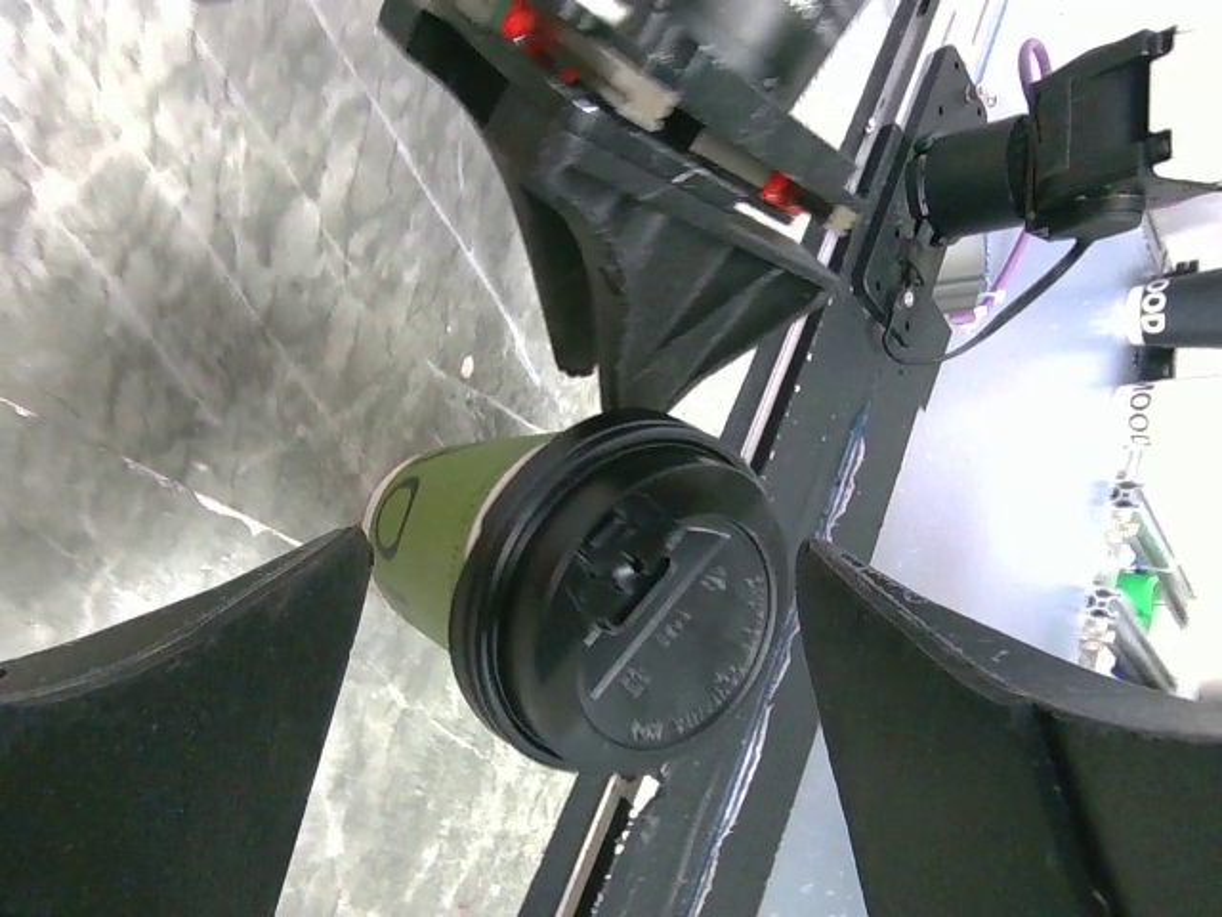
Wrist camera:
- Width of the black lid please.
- 82 millimeters
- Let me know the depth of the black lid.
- 164 millimeters
